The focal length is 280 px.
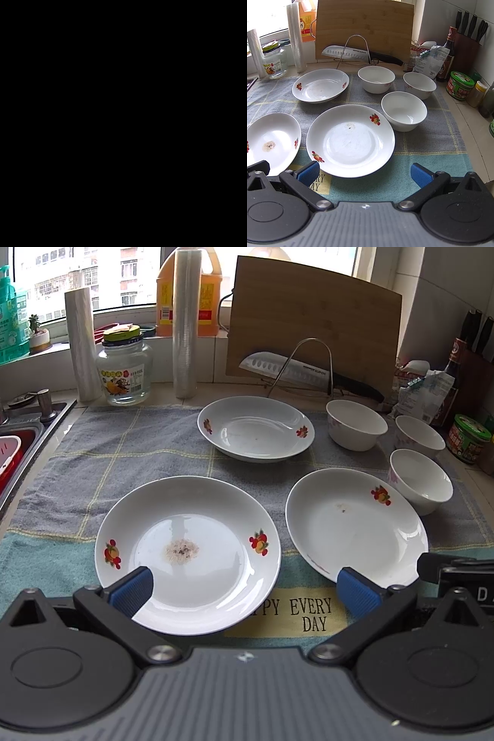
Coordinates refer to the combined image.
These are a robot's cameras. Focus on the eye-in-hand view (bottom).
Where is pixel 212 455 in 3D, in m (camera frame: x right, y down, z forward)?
(-0.051, -0.056, 0.415)

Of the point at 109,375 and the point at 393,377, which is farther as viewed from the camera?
the point at 393,377

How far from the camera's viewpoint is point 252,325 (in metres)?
0.46

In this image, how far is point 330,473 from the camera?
0.36 metres

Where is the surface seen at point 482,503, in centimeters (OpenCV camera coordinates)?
(46.0, 1.4, 41.3)

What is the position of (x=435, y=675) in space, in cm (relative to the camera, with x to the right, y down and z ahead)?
(4.1, 3.9, 4.1)

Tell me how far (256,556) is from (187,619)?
0.10 m

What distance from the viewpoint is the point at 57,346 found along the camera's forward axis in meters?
0.52

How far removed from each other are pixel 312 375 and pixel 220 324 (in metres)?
0.26

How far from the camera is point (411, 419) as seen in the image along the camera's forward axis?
486 millimetres

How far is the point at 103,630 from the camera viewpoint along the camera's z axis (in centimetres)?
6.9

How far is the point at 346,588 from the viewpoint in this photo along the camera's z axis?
0.420 feet

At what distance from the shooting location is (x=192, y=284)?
1.274ft

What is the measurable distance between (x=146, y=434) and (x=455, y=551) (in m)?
0.52

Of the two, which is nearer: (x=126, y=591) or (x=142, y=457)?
(x=126, y=591)

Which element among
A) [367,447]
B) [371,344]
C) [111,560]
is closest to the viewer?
[111,560]

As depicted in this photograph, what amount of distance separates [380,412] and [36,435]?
0.75 meters

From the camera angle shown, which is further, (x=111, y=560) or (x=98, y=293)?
(x=98, y=293)

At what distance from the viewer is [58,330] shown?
1.796ft

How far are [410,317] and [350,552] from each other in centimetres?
58.8

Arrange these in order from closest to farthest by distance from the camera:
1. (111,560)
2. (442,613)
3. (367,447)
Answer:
1. (442,613)
2. (111,560)
3. (367,447)

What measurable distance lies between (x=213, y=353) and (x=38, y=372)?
45.1 centimetres

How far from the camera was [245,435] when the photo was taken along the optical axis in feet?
1.48
